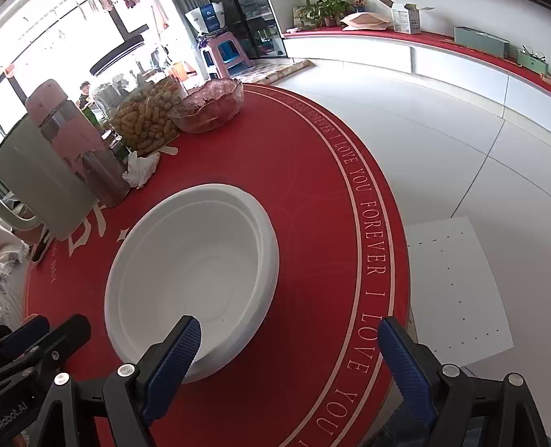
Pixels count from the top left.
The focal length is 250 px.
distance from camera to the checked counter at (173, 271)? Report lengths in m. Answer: Not visible.
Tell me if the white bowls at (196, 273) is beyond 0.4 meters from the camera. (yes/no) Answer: No.
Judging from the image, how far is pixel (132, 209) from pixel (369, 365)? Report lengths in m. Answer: 0.329 meters.
